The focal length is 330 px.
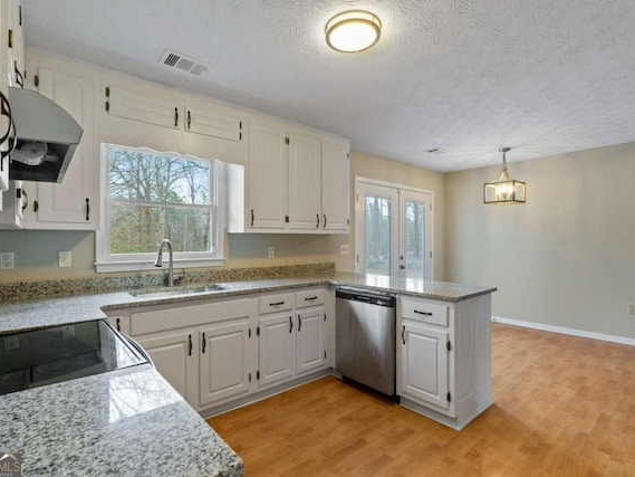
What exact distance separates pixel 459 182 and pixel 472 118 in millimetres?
2547

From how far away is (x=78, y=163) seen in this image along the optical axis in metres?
2.06

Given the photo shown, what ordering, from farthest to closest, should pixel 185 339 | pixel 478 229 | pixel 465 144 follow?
1. pixel 478 229
2. pixel 465 144
3. pixel 185 339

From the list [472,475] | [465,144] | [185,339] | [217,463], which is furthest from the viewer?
[465,144]

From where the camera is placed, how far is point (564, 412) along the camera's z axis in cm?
250

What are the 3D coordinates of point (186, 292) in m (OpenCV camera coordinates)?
(-0.99, 0.41, 2.50)

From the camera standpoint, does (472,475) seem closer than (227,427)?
Yes

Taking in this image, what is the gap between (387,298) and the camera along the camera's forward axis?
2.60 m

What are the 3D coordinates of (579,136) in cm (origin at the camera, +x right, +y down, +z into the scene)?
(287, -111, 376)

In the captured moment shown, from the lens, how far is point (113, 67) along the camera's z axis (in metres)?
2.18

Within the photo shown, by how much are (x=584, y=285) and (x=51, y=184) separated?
558 centimetres

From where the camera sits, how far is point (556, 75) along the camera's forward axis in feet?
7.77

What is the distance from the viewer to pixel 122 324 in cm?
194

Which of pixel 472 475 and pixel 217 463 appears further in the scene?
pixel 472 475

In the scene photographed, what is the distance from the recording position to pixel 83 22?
5.71 feet

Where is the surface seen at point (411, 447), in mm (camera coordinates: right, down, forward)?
(573, 1279, 2071)

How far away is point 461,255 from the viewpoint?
5.54 m

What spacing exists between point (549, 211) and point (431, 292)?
3.28 m

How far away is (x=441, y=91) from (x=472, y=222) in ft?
10.8

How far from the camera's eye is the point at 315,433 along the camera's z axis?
2.18 meters

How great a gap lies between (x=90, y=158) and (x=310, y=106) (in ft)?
5.62

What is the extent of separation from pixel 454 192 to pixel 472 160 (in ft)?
2.91
